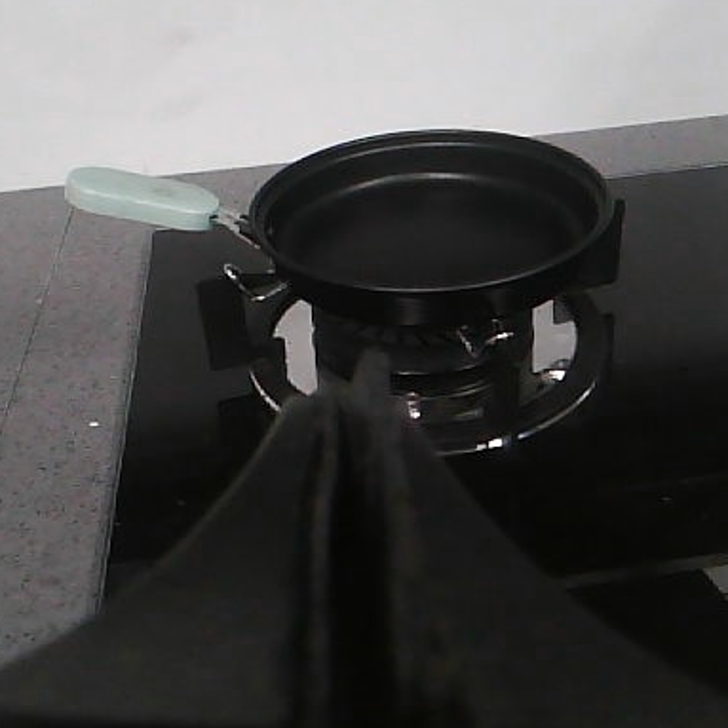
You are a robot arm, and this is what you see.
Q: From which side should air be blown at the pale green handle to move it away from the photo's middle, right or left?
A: right
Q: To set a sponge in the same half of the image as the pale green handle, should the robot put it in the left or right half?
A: left
